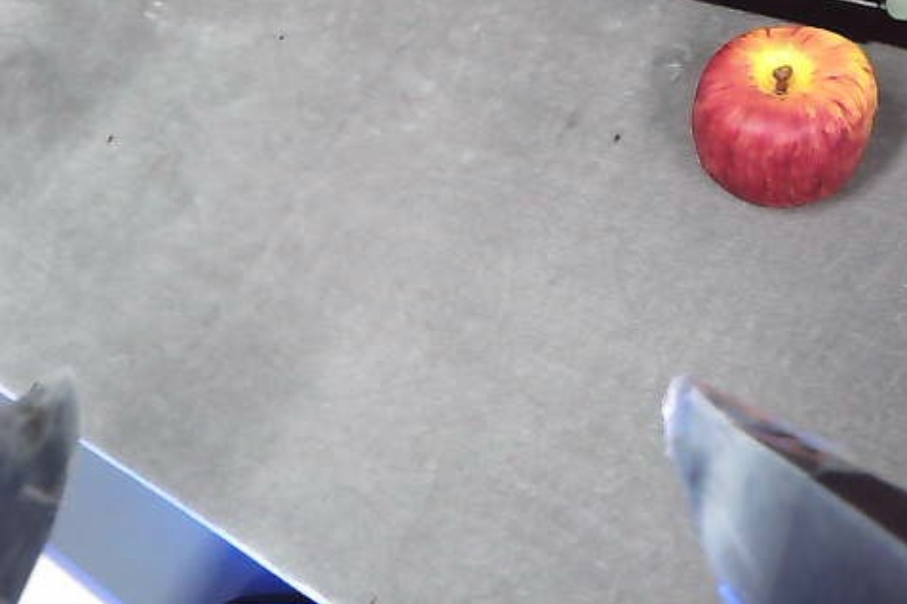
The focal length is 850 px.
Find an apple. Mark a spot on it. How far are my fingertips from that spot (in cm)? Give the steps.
Where the fingertips would meet: at (379, 401), depth ≈ 13.4 cm
Apple: at (786, 97), depth ≈ 34.1 cm
Forward = object depth - fingertip depth = 34.1 - 13.4 = 20.7 cm
Right of the fingertips ≈ 16.1 cm
Down from the fingertips ≈ -8.1 cm
Distance = sqrt(forward^2 + right^2 + down^2) = sqrt(20.7^2 + 16.1^2 + (-8.1)^2) = 27.4 cm
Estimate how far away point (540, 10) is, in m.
0.475
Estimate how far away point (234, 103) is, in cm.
50.9
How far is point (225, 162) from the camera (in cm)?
48.9
